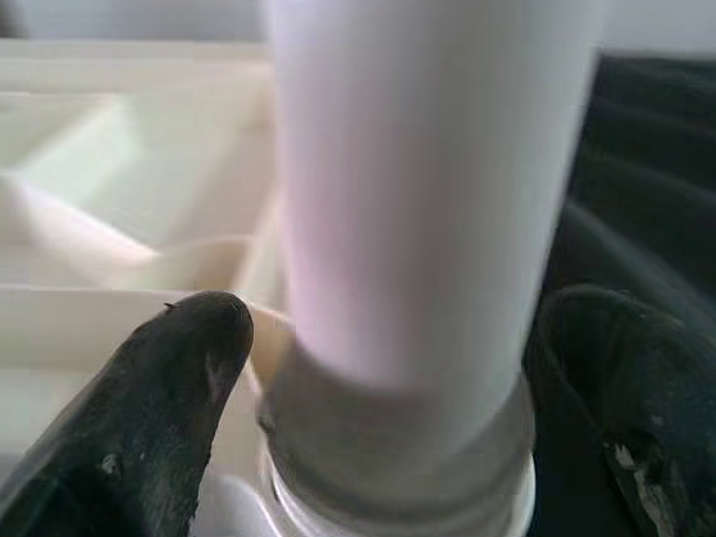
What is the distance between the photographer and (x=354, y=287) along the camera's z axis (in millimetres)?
64

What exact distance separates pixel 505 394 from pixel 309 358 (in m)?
0.030

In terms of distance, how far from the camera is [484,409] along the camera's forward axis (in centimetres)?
7.6

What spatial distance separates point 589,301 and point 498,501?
0.117 ft

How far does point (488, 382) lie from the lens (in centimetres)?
7.4

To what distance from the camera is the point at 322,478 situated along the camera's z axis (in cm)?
8.4

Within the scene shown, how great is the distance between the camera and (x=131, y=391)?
6.3 cm

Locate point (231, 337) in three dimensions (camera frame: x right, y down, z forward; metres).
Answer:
(-0.022, 0.012, 0.090)

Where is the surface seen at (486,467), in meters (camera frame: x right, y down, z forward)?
(0.020, 0.031, 0.080)

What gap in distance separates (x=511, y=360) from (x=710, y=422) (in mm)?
25

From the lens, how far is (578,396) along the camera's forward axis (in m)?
0.082

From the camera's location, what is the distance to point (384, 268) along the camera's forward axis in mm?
61

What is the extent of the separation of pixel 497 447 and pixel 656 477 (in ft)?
0.072

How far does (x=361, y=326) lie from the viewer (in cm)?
6.7

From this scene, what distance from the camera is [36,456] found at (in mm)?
56

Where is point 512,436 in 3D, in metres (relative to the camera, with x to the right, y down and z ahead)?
(0.025, 0.027, 0.084)

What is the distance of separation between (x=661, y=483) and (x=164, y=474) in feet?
0.204

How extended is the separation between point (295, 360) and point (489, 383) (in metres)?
0.030
